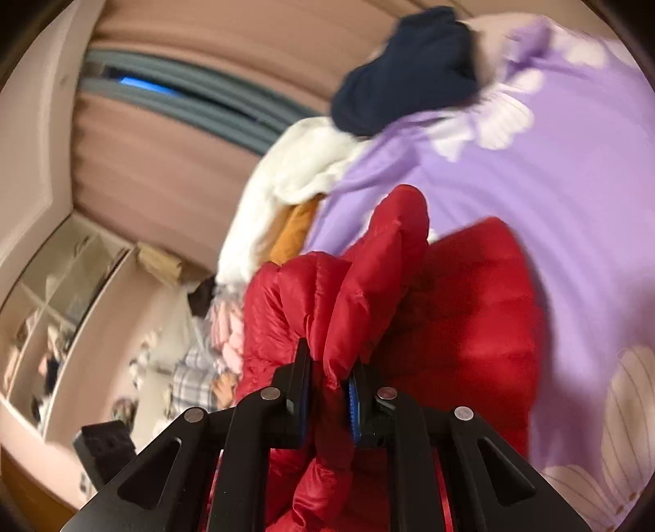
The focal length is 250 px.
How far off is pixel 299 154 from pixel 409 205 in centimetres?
44.0

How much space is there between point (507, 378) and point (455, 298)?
59mm

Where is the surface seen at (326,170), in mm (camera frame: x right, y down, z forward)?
(-6, -205, 432)

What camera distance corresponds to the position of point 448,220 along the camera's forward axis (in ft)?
0.743

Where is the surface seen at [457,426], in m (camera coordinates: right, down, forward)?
(0.040, 0.045, 0.062)

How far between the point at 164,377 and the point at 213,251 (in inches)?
33.58

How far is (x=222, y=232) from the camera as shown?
1428 mm

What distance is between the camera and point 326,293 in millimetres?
113

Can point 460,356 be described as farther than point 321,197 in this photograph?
No

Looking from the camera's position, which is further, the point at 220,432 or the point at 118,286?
the point at 118,286

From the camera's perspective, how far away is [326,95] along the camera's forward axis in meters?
0.900

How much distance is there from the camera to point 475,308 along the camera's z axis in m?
0.130

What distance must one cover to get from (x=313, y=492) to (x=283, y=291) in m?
0.102

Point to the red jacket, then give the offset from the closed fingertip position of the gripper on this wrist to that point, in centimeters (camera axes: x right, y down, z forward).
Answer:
(471,307), offset (8.3, -2.1, 0.2)

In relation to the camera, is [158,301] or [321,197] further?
[158,301]

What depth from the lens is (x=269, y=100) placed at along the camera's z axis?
901 mm

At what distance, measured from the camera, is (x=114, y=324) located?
1231 mm

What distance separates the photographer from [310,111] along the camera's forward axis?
0.943 metres
